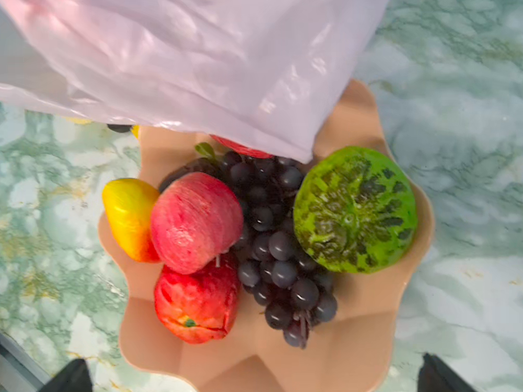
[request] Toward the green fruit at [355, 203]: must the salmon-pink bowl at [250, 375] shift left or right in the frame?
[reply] right
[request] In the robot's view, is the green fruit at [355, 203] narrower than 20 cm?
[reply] yes
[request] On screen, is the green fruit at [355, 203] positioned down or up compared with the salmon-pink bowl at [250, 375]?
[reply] up
